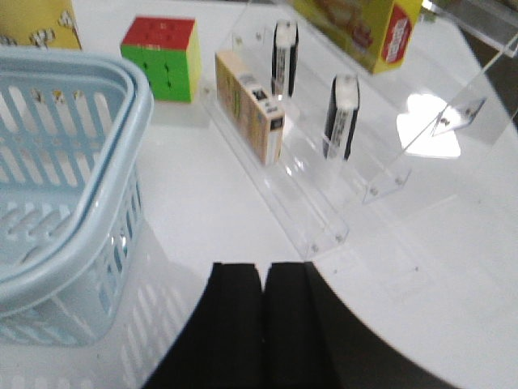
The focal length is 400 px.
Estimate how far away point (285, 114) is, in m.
0.47
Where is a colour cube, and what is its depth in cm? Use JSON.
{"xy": [163, 44], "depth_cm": 53.0}
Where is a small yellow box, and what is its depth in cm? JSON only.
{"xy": [371, 30], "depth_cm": 38.7}
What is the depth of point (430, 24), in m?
0.78
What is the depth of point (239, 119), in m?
0.53
